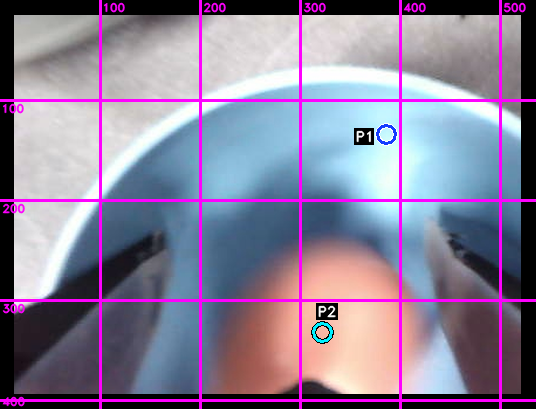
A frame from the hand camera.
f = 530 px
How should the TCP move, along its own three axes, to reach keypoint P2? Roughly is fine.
right by 0 centimeters; down by 1 centimeter; back by 2 centimeters

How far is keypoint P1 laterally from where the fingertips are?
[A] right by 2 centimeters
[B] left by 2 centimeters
A

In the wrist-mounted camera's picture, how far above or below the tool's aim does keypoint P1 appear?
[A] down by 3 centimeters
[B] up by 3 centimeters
B

